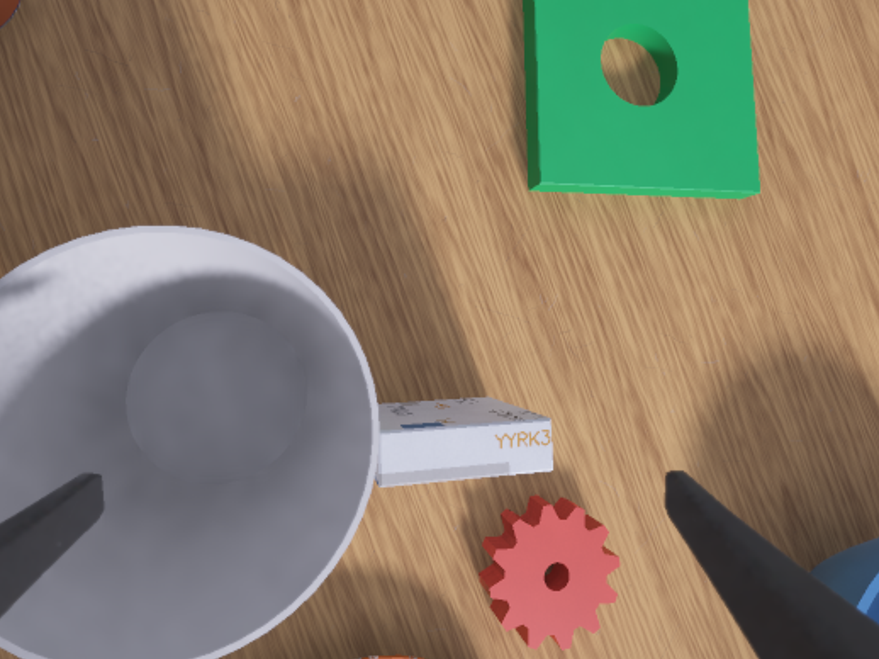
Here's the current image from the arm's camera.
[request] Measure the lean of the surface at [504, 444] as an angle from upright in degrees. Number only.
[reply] 90
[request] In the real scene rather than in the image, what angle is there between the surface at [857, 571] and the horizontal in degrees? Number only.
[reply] 70
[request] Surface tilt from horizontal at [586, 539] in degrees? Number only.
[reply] 1
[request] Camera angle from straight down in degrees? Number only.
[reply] 12
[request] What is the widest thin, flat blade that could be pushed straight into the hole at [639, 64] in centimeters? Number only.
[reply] 3.7
